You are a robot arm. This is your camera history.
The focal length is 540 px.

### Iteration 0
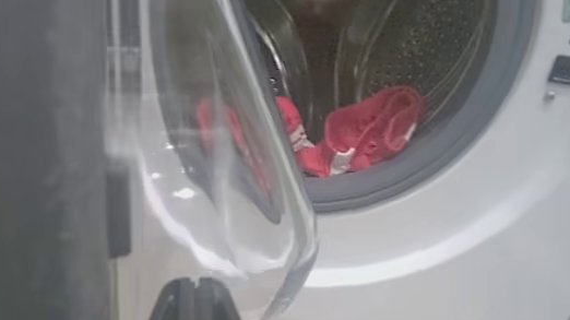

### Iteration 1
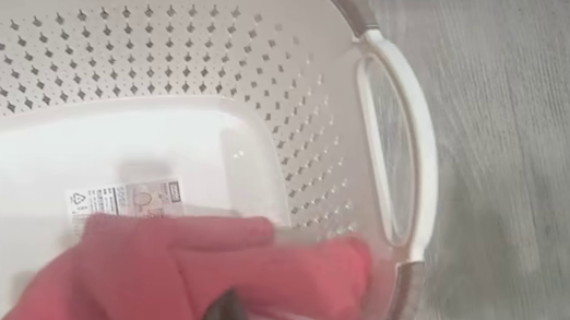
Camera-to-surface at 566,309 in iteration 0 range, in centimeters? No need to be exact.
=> Roughly 58 cm.
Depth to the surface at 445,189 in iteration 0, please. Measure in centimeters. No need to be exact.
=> Roughly 56 cm.
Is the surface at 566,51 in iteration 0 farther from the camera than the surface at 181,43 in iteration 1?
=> Yep.
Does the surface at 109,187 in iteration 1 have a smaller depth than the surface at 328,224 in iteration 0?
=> Yep.
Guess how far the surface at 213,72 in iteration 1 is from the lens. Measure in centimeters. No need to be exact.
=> Roughly 39 cm.
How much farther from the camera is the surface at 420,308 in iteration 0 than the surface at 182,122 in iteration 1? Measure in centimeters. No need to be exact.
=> 16 cm.
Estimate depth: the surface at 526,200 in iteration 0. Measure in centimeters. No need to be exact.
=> Roughly 54 cm.
